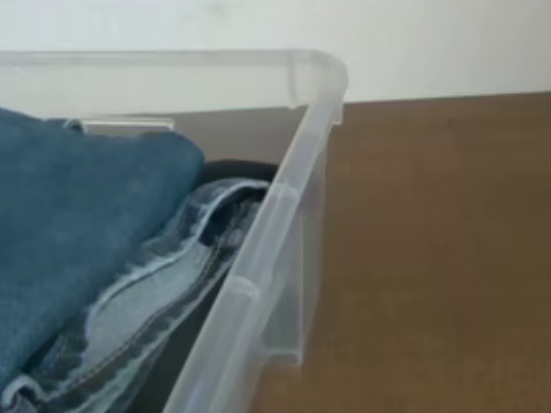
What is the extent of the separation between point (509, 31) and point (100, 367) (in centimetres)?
49.4

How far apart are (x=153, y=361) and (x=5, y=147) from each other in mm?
126

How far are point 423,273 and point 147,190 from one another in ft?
0.702

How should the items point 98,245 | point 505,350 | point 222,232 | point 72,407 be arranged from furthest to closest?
point 505,350
point 222,232
point 98,245
point 72,407

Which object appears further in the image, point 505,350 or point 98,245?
point 505,350

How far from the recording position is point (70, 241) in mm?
231

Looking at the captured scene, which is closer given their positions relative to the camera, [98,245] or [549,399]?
[98,245]

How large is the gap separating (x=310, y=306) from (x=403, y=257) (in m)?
0.077

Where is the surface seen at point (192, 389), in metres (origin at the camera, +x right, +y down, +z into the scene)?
(-0.019, 0.041, 0.149)

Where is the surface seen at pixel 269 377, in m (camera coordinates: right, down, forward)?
(-0.003, 0.086, 0.340)

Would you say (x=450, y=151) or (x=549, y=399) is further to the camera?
(x=450, y=151)

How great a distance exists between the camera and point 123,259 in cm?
23.0

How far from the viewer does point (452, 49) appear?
1.937 ft

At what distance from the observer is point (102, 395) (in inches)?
8.34

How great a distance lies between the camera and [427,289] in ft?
1.276

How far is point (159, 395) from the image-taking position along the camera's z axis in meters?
0.217

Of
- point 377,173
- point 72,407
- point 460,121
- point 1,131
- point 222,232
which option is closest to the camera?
point 72,407

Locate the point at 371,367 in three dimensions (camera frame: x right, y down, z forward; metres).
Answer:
(0.049, 0.082, 0.341)

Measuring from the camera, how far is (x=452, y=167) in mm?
507

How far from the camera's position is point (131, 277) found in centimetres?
22.9

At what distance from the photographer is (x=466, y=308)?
373mm

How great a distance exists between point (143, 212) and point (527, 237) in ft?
0.923

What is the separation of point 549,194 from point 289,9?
27.1 cm
